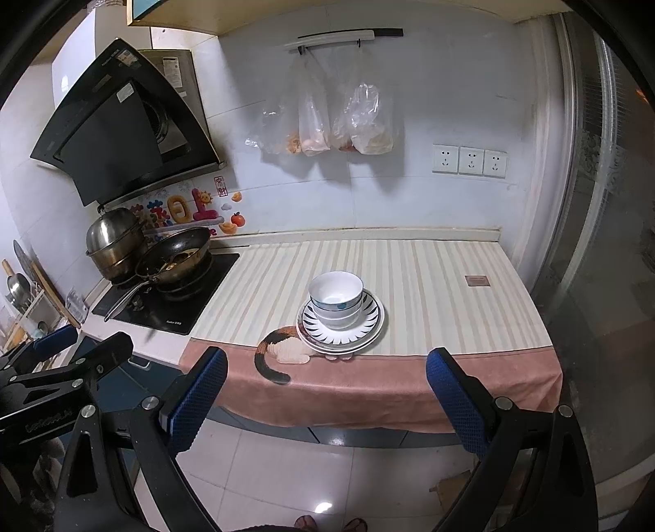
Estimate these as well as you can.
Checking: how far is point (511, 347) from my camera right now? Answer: 46.8 cm.
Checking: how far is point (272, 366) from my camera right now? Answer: 53.8 cm.
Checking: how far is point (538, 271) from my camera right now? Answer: 61.7 cm.
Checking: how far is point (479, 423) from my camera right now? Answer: 6.3 cm.
